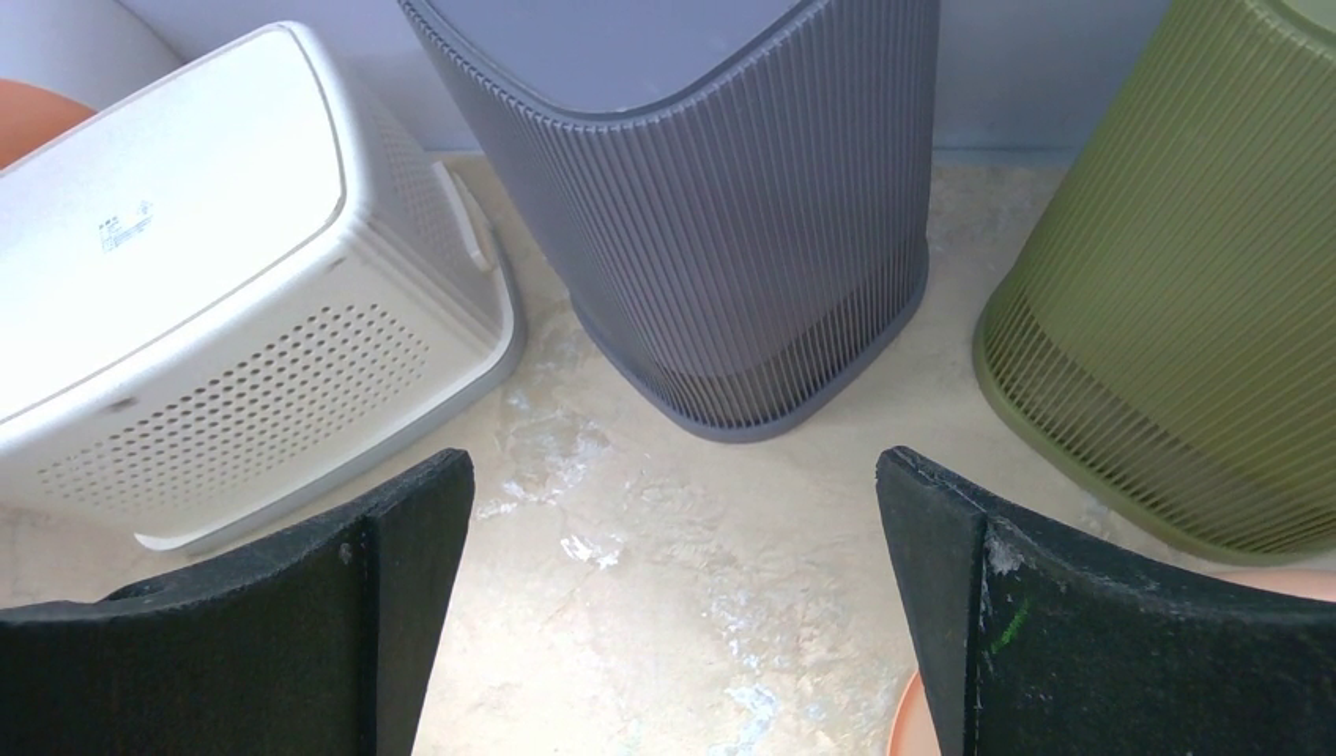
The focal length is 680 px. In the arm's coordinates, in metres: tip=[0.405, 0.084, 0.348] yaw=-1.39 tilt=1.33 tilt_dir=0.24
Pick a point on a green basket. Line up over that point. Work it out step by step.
Green basket: pixel (1157, 334)
Spot straight below the gripper: (796, 615)
Gap right in the image ≈ 0.182 m
Gap up in the image ≈ 0.100 m
Image right, in the arm's axes = (cos(yaw), sin(yaw)) = (cos(-1.39), sin(-1.39)) = (0.180, -0.984)
Image up, in the arm's axes = (-sin(yaw), cos(yaw)) = (0.984, 0.180)
Move = gap right * image right + gap up * image up = 0.182 * (0.180, -0.984) + 0.100 * (0.984, 0.180) = (0.131, -0.161) m
Goal = tip + move = (0.405, 0.084) + (0.131, -0.161) = (0.536, -0.077) m
Length of the move = sqrt(0.131^2 + (-0.161)^2) = 0.208 m
Lined up before moving (within 0.02 m)? 0.208 >= 0.02, so no
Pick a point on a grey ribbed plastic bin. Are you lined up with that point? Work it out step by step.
Grey ribbed plastic bin: pixel (703, 129)
Spot straight below the gripper: (796, 615)
Gap right in the image ≈ 0.000 m
Gap up in the image ≈ 0.136 m
Image right, in the arm's axes = (cos(yaw), sin(yaw)) = (cos(-1.39), sin(-1.39)) = (0.180, -0.984)
Image up, in the arm's axes = (-sin(yaw), cos(yaw)) = (0.984, 0.180)
Move = gap right * image right + gap up * image up = 0.000 * (0.180, -0.984) + 0.136 * (0.984, 0.180) = (0.134, 0.024) m
Goal = tip + move = (0.405, 0.084) + (0.134, 0.024) = (0.539, 0.108) m
Length of the move = sqrt(0.134^2 + 0.024^2) = 0.136 m
Lined up (within 0.02 m)? 0.136 >= 0.02, so no
